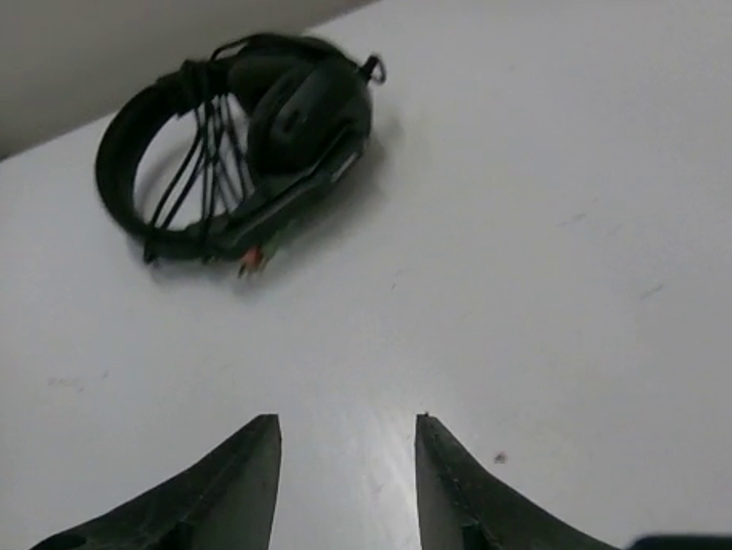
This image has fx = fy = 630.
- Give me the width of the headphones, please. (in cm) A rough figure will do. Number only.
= 17
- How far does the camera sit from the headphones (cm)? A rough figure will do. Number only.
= 36
